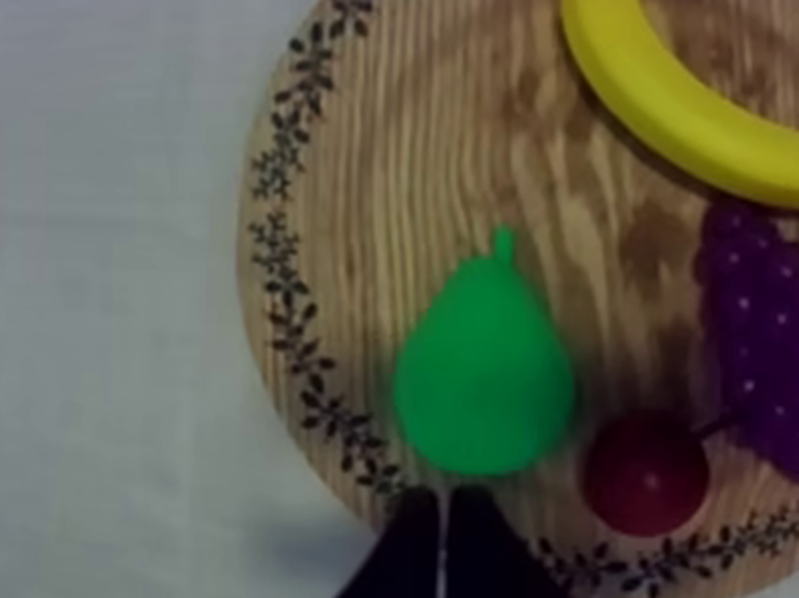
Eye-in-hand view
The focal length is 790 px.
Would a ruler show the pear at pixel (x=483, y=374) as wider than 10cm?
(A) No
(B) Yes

A

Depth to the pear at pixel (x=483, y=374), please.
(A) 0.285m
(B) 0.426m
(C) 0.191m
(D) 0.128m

A

